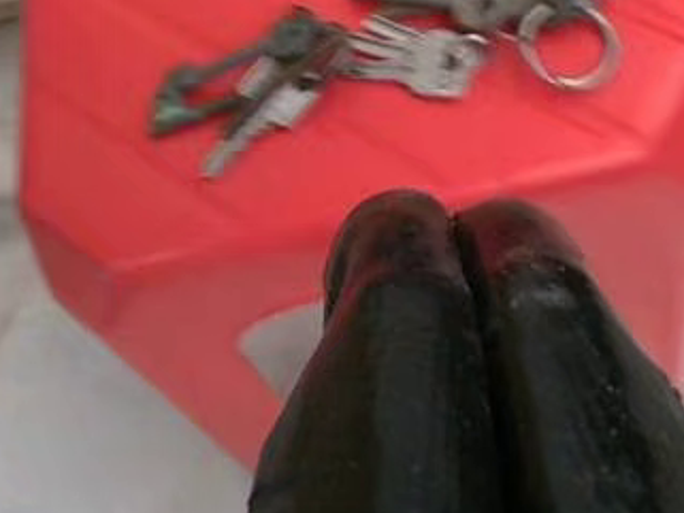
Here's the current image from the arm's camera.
How far into the scene is pixel (399, 177), counting from the camera? No need to be exact.
Answer:
The camera is 283 millimeters from pixel (399, 177).
What is the distance between the camera and pixel (563, 162)? No need to be exact.
Answer:
It's about 273 millimeters away.
How far does the camera sit from pixel (26, 414)? No need to be exact.
Answer:
Depth: 771 millimeters.
What's the straight distance from pixel (563, 162) over to pixel (435, 67)? No need to be exact.
Answer:
Around 55 millimeters, point to point.
